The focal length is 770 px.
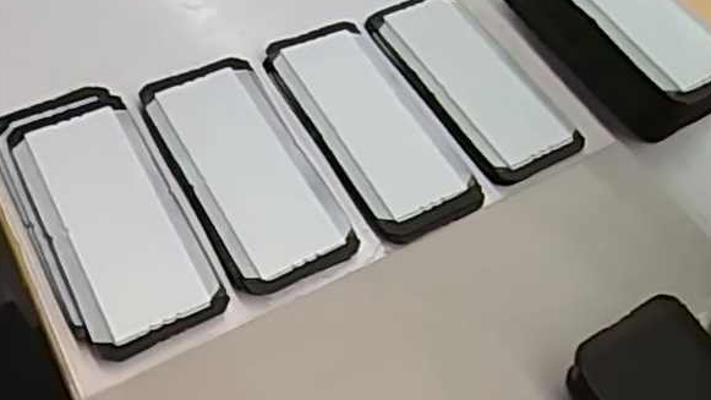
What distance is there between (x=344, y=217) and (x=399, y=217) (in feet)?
0.11

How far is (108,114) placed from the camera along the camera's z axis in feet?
1.54

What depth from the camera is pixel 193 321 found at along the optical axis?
1.331 ft

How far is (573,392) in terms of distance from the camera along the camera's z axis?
406mm

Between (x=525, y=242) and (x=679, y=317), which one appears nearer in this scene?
(x=679, y=317)

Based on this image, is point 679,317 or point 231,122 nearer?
point 679,317

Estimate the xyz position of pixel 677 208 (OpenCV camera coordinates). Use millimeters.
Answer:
(199, 5, 474)

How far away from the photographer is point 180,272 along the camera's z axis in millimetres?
417

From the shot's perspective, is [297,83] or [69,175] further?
[297,83]

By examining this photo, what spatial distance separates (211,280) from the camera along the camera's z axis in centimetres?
41.6

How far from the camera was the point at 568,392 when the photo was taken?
0.41 metres

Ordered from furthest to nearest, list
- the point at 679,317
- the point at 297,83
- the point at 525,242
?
the point at 297,83 → the point at 525,242 → the point at 679,317

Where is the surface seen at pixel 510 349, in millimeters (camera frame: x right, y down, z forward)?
(84, 81, 417)

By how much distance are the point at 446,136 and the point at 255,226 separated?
136 millimetres

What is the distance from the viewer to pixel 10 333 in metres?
1.04

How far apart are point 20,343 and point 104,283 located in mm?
725

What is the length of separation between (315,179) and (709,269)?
0.24 m

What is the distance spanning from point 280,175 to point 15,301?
722 millimetres

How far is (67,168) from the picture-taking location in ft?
1.47

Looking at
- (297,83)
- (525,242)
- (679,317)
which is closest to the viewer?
(679,317)

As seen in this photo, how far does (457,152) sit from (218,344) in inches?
7.30

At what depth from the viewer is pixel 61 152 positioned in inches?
17.90

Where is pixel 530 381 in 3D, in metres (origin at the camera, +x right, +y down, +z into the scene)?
(0.093, 0.096, 0.408)
